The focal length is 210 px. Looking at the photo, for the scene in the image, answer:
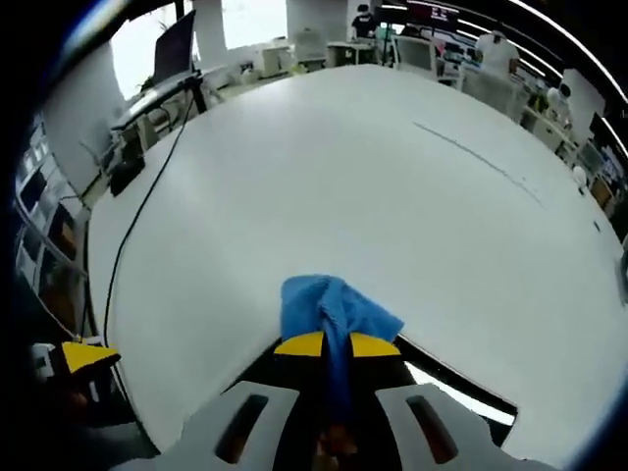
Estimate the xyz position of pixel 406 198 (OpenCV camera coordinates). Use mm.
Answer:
(84, -45, 207)

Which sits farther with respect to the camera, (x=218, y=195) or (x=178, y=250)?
(x=218, y=195)

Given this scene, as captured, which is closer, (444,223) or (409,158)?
(444,223)

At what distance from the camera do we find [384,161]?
0.798ft

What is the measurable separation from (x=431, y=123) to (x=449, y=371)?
1.360 ft

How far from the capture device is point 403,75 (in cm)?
62.8

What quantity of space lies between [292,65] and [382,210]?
139.02 inches

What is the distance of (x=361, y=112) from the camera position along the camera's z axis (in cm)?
33.5

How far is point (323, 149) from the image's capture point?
257 millimetres

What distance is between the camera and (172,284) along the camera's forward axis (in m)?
0.16

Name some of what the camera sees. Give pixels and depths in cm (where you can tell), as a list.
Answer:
- mirror (432, 379)
- black cable (137, 215)
- table (392, 177): 22.6 cm
- cloth (329, 306): 10.9 cm

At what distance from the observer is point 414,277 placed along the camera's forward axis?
0.16 metres

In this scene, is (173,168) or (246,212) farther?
(173,168)

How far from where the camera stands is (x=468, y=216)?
0.641ft

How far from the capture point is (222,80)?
2783 mm

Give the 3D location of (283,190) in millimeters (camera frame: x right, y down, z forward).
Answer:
(-47, -53, 214)

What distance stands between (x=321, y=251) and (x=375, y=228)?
5.4 cm

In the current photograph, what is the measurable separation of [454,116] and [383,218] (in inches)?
17.03
